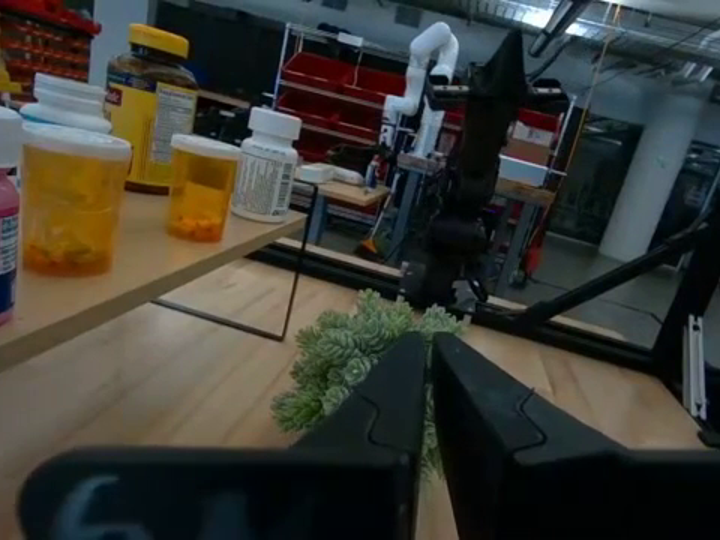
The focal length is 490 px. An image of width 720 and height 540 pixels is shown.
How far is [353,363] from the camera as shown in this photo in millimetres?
284

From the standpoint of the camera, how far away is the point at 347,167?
8.844 feet

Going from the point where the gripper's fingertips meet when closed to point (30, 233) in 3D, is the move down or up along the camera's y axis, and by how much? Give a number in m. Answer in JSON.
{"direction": "up", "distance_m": 0.037}

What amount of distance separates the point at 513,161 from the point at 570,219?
11.298 ft

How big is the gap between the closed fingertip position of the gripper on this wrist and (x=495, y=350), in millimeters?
601

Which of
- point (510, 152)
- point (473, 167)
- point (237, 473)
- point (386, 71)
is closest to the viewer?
point (237, 473)

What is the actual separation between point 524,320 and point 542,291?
4.063m

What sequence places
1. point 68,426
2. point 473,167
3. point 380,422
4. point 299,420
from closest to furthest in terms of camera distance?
point 380,422 → point 299,420 → point 68,426 → point 473,167

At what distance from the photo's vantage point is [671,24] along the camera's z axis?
474.8 cm

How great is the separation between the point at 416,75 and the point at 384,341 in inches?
91.66

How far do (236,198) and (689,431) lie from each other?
59.3 cm

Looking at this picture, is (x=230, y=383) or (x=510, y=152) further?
(x=510, y=152)

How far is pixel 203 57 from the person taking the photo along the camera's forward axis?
482.2 centimetres

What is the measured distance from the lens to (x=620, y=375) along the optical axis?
0.689 metres

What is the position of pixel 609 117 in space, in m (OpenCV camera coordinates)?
(2.775, -1.693, 5.226)

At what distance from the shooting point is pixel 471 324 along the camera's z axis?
753mm

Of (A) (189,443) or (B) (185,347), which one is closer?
(A) (189,443)

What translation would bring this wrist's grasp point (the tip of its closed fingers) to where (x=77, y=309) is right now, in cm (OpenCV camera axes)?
(-13.7, -0.3, 10.5)

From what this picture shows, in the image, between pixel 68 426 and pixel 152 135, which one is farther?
pixel 152 135

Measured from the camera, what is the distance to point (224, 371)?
0.469m

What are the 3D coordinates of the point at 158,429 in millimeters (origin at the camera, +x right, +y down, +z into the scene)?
(-151, 120, 371)

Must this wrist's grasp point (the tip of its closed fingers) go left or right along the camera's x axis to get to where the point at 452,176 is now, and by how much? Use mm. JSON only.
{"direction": "right", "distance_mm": 120}

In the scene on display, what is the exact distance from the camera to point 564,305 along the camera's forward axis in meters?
0.729

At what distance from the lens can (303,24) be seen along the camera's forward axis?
4.805m

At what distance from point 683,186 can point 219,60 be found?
16.818 ft

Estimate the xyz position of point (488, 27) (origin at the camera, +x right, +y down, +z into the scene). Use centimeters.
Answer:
(135.0, -254.8, 503.6)

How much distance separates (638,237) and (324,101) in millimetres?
3789
